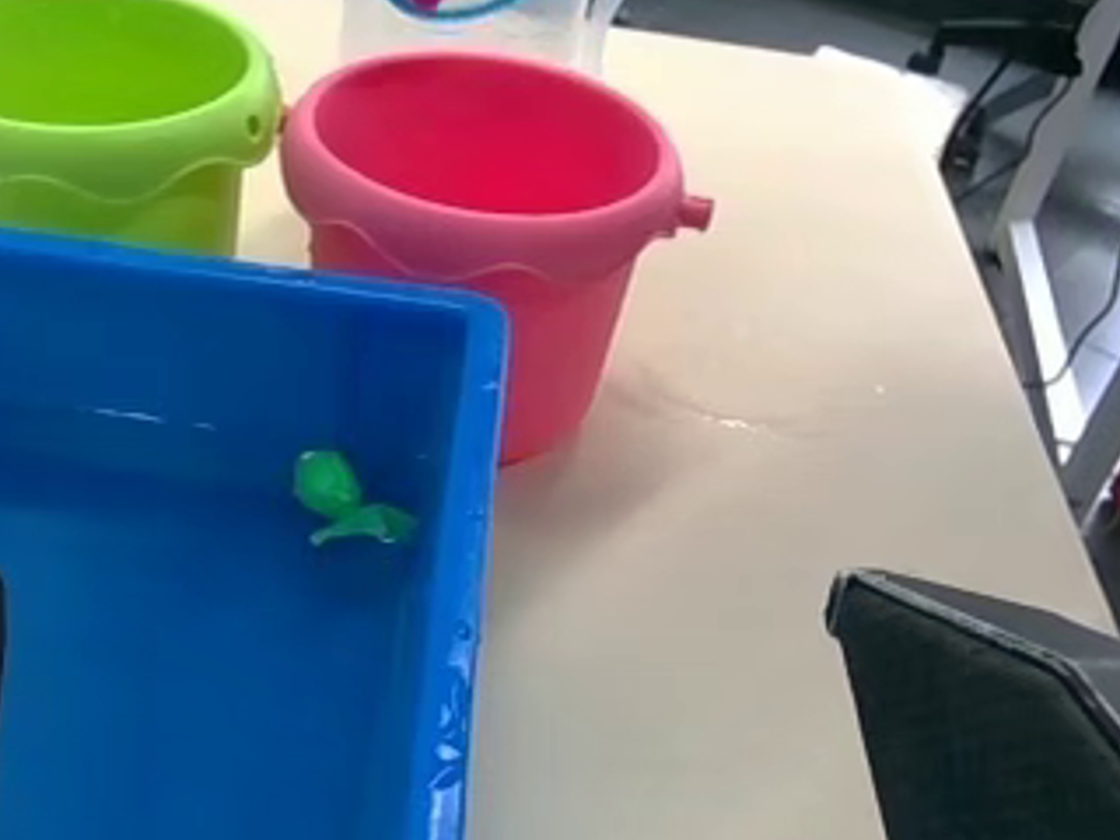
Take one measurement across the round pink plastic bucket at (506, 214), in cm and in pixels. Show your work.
Physical size ≈ 11.9 cm
Opposite edges: (360, 63), (615, 327)
Apparent size = √((615 - 360)² + (327 - 63)²) = 367 px
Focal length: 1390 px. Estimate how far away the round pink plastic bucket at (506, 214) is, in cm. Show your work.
Depth = focal length × physical size / apparent size = 1390 × 11.9 / 367 = 45.1 cm
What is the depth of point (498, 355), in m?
0.336
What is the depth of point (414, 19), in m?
0.476
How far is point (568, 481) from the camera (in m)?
0.436
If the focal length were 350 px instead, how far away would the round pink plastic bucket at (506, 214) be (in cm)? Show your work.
Depth = focal length × physical size / apparent size = 350 × 11.9 / 367 = 11.3 cm
